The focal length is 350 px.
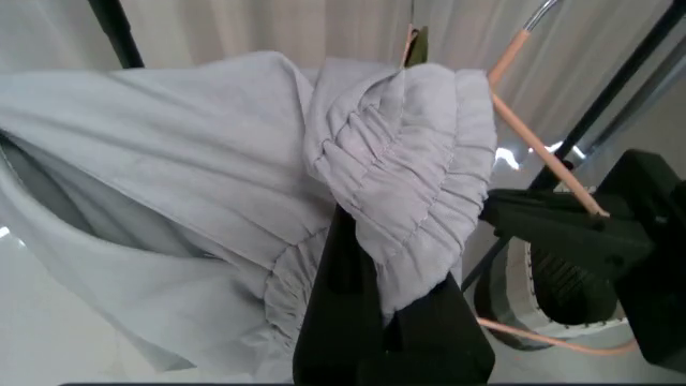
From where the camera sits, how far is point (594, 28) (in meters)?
1.246

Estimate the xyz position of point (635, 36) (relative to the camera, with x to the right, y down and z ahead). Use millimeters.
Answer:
(1109, -593, 1305)

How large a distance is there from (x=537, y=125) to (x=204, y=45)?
1.482 metres

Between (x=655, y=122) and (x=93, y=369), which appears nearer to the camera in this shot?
(x=93, y=369)

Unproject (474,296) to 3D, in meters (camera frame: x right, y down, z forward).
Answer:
(0.481, 0.372, 1.259)

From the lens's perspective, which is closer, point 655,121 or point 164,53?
point 164,53

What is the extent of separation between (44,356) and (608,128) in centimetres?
238.1

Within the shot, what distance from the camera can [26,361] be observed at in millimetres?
1109

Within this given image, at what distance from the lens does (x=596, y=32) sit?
1261 millimetres

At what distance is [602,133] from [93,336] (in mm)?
2235

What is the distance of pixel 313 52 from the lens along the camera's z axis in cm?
115.4

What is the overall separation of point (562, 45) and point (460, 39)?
422 mm

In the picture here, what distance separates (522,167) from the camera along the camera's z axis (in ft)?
5.681

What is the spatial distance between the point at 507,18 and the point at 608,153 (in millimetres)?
890

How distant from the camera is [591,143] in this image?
167.8cm

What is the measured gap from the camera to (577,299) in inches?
47.45

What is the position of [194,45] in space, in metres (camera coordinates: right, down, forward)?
(-0.453, -0.457, 1.066)

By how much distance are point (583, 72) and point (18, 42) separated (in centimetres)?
194.1

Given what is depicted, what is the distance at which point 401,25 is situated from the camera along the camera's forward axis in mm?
1106

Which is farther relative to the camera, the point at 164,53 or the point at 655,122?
the point at 655,122

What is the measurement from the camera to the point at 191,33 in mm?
1034
